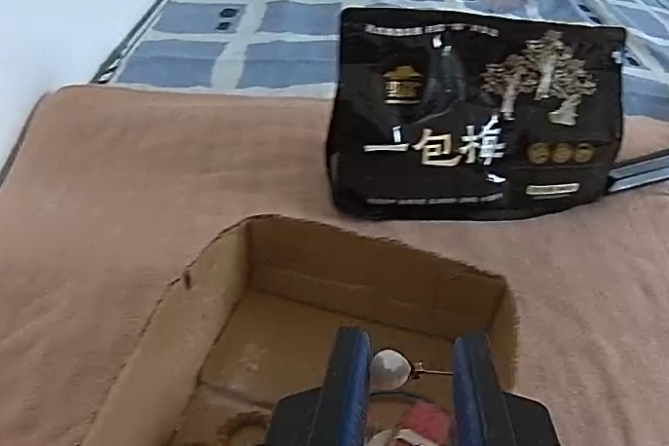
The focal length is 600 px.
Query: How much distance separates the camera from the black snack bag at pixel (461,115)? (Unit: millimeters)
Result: 443 millimeters.
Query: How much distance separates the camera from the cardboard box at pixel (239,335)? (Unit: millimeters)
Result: 342 millimeters.
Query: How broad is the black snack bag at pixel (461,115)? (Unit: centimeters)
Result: 15.8 centimeters.
